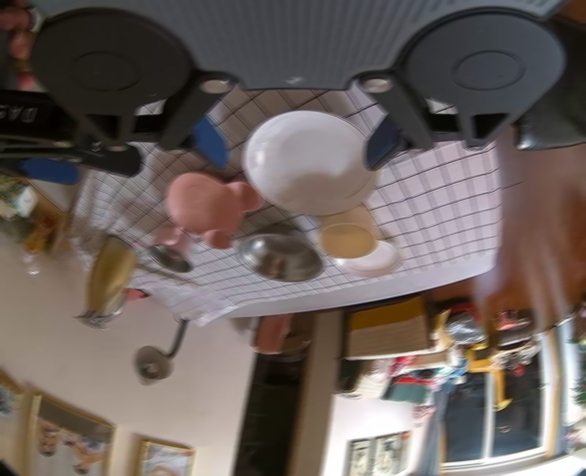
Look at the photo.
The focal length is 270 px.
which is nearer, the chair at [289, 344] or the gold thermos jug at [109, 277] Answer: the gold thermos jug
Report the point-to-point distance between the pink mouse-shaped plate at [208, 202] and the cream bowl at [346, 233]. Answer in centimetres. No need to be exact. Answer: 29 centimeters
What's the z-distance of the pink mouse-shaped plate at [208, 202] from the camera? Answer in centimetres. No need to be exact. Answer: 55 centimeters
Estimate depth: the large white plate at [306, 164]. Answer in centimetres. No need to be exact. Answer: 44 centimeters
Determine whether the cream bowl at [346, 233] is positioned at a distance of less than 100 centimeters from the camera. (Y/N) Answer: Y
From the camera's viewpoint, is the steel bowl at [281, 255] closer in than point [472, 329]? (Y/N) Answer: Y
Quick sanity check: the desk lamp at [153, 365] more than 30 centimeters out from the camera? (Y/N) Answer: Y
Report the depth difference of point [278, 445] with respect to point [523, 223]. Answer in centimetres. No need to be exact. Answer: 114 centimeters
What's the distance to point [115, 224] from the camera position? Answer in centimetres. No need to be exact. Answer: 68 centimeters
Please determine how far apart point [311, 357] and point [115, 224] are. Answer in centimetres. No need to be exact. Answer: 225 centimeters
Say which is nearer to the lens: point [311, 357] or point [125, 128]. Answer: point [125, 128]
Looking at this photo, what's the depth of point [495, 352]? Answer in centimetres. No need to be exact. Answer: 243 centimeters
